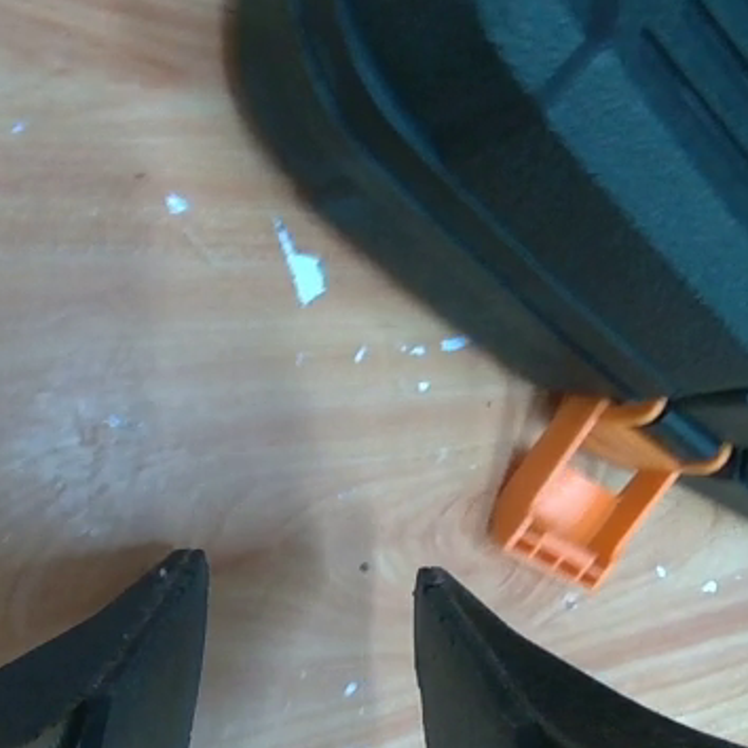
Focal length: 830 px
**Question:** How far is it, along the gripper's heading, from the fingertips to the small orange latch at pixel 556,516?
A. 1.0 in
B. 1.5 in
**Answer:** B. 1.5 in

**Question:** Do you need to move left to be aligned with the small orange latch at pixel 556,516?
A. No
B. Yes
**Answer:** A. No

